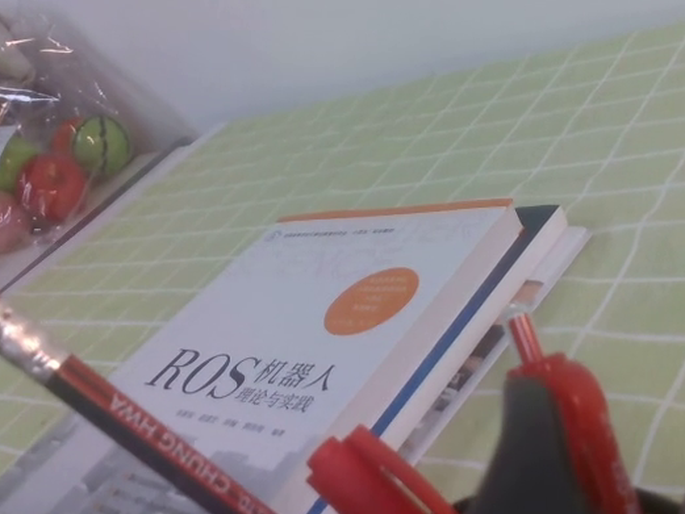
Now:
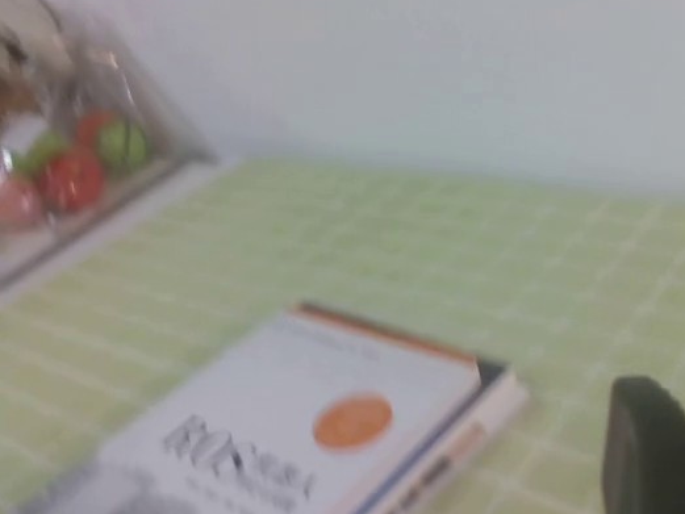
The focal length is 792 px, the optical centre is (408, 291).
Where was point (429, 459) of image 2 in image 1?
[476, 325]
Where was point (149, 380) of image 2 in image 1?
[141, 342]
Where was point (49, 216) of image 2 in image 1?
[36, 232]
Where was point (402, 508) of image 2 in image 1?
[454, 388]
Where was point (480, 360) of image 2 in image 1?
[519, 209]
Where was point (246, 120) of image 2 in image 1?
[219, 81]
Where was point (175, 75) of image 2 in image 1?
[137, 55]
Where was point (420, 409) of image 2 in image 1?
[451, 266]
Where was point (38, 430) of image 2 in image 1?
[24, 421]
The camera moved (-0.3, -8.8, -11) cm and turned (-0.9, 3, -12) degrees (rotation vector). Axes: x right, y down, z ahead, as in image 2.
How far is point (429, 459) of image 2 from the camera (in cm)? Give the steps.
Match in image 1: (476, 325)
Lens distortion: small
Corrected for the turn = (476, 325) rotated by (0.9, -3, 12) degrees = (427, 322)
Shift in y = 322 - 459 = -137 px
Pixels from centre = 322 - 291 = 31 px
Depth = (focal length * move down - pixels from centre * move ahead) / shift = (792 * (-8.8) - 31 * (-11)) / (-137) = (-6969.6 - (-341)) / (-137) = -6628.6 / (-137) = 48.4 cm
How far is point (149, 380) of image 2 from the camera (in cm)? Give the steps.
Match in image 1: (141, 342)
Lens distortion: small
Corrected for the turn = (141, 342) rotated by (0.9, -3, 12) degrees = (91, 268)
Shift in y = 268 - 380 = -112 px
Pixels from centre = 268 - 291 = -23 px
Depth = (focal length * move down - pixels from centre * move ahead) / shift = (792 * (-8.8) - (-23) * (-11)) / (-112) = (-6969.6 - 253) / (-112) = -7222.6 / (-112) = 64.5 cm
